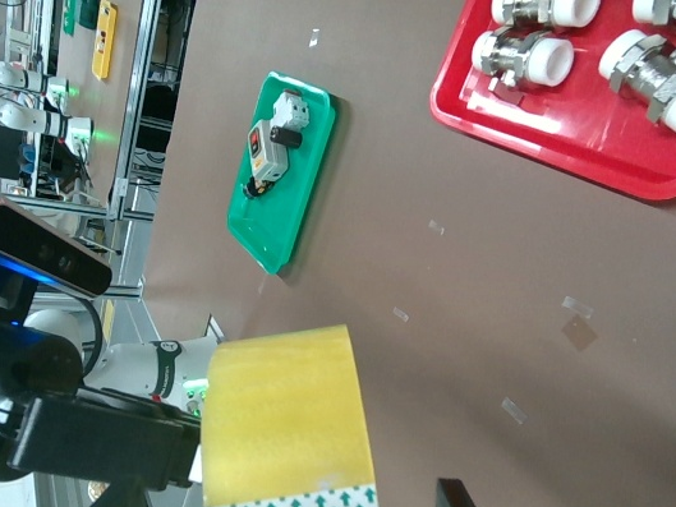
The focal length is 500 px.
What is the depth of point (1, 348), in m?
0.31
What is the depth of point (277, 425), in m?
0.19
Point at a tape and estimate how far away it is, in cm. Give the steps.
Location: (286, 434)
Endpoints: (204, 492), (372, 468)
Size in the image = √((372 − 204)² + (492 − 468)²) = 170 px
True size ≈ 6.2 cm
Distance from the camera = focal length × true size ÷ size in the image = 500 × 6.2 ÷ 170 = 18.2 cm
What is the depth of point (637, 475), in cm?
43.5
